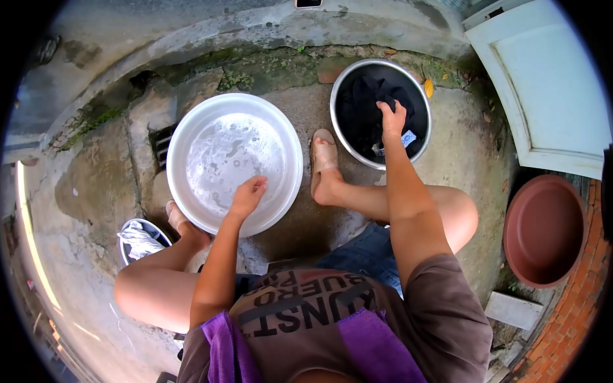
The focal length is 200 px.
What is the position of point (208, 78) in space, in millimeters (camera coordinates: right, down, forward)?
(-367, -423, 604)

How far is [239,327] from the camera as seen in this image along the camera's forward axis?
0.675 ft

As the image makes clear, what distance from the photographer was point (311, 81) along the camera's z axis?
0.64m

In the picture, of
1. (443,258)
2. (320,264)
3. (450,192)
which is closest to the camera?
(443,258)

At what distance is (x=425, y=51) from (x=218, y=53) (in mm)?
850

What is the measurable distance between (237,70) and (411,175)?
0.68 m

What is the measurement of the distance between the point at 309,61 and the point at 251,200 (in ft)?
1.78

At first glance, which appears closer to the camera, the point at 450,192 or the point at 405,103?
the point at 450,192

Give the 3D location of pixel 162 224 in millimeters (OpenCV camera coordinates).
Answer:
(-638, 145, 722)

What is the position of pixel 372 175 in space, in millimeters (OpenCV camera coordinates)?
(249, -62, 732)

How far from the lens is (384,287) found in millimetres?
253

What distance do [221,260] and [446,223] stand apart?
1.441ft

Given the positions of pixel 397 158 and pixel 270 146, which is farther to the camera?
pixel 270 146

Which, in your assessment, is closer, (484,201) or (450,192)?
(450,192)

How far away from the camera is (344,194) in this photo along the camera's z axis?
1.939 ft

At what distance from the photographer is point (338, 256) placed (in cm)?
46.4

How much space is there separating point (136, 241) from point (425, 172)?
4.081ft

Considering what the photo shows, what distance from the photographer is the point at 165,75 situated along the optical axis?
550mm

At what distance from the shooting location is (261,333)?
19.9cm

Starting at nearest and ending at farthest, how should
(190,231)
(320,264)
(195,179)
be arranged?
(320,264) < (195,179) < (190,231)

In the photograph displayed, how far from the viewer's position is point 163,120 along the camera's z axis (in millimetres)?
675

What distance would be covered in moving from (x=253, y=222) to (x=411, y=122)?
62.5 cm

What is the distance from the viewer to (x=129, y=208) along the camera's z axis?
0.71m
